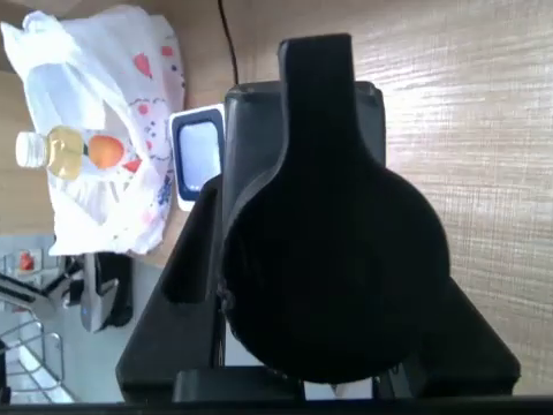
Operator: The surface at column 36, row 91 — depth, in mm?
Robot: 443 mm
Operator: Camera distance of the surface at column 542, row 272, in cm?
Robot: 24 cm
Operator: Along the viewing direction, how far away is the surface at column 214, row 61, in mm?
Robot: 433 mm
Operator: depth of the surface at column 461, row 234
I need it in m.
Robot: 0.26 m
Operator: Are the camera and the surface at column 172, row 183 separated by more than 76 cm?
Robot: no
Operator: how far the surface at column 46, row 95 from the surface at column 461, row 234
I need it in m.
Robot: 0.48 m
